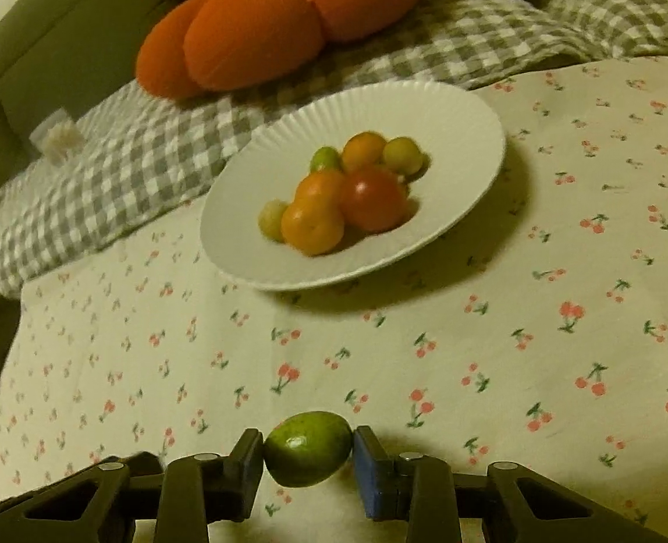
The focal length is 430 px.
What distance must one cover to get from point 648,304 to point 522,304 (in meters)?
0.068

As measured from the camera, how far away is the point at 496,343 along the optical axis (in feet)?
0.639

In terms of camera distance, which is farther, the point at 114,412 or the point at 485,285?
the point at 114,412

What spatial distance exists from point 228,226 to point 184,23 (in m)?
0.237

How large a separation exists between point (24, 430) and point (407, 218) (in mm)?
367

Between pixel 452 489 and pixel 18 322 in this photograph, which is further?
pixel 18 322

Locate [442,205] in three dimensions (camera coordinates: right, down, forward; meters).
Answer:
(0.059, -0.037, 0.233)

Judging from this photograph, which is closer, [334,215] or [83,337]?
[334,215]

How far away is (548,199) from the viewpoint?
242mm

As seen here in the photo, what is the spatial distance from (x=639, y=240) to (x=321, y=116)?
0.841 feet

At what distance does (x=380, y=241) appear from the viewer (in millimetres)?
243

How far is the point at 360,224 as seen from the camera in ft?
0.818

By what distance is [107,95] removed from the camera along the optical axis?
0.812 m

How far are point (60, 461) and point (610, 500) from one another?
0.348 meters

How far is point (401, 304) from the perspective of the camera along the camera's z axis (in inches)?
9.14

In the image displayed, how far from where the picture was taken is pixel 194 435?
227 mm

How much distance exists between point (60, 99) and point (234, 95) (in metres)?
0.722

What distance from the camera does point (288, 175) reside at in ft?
1.087

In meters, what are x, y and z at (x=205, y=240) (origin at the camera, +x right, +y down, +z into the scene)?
(-0.084, -0.022, 0.280)

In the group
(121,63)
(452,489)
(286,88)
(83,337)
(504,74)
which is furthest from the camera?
(121,63)

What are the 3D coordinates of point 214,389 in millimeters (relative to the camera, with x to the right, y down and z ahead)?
(-71, 69, 243)

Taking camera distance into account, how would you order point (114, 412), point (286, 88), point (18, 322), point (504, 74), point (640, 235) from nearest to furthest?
point (640, 235)
point (114, 412)
point (504, 74)
point (286, 88)
point (18, 322)

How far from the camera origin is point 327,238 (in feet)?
0.802
